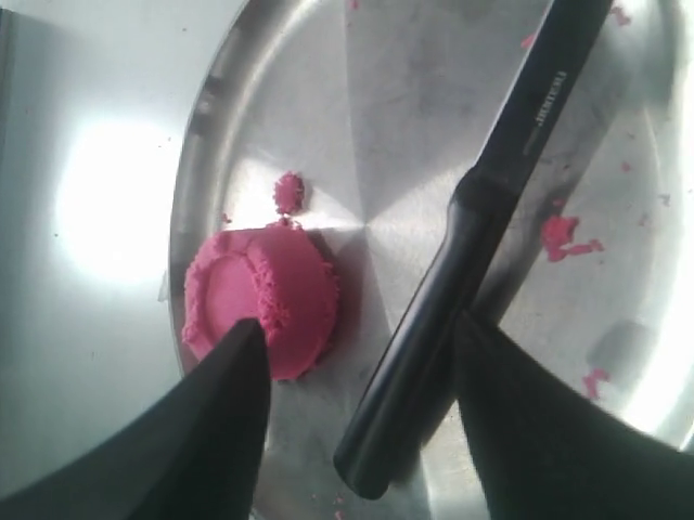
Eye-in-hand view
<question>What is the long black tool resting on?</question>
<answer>The long black tool is resting on a shiny metal plate.</answer>
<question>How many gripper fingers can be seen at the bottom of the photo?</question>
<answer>Two dark gripper fingers can be seen.</answer>
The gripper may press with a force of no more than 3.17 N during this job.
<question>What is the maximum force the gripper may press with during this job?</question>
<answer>The gripper may press with at most 3.17 N.</answer>
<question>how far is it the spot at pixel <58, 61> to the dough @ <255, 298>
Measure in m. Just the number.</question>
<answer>0.450</answer>
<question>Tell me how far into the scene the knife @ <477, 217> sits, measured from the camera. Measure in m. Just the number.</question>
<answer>0.169</answer>
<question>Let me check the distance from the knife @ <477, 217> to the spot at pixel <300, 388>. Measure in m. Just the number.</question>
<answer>0.118</answer>
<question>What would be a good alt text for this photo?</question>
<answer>A gripper's dark fingers reach over a metal plate holding a pink dough-like lump, scattered crumbs and a long black tool.</answer>
